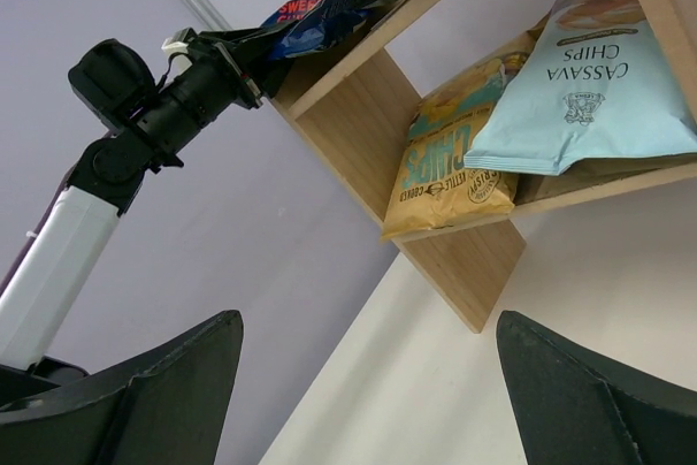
* **fingertips to the bag at (596,92) (inches):** 13
